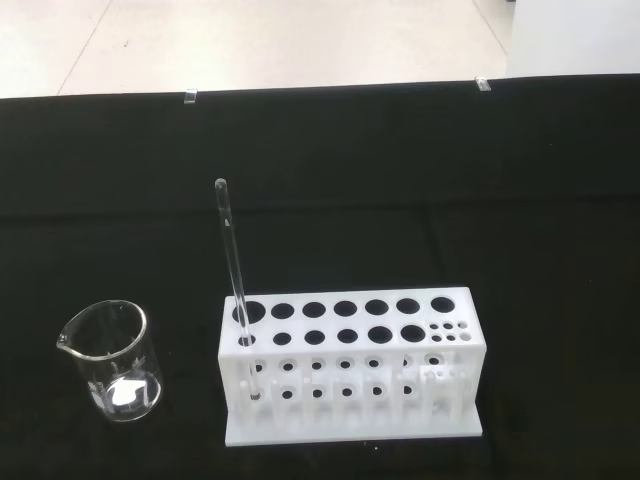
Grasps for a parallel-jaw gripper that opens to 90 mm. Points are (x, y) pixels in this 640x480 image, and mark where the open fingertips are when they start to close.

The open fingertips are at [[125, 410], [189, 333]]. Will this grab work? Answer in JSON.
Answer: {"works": false, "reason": "slips"}

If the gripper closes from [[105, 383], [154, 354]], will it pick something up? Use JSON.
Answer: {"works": false, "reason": "too_narrow"}

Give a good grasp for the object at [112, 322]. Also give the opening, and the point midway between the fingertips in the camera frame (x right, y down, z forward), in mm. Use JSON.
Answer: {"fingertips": [[56, 370], [159, 329]], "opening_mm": 90, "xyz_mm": [-190, 97, 546]}

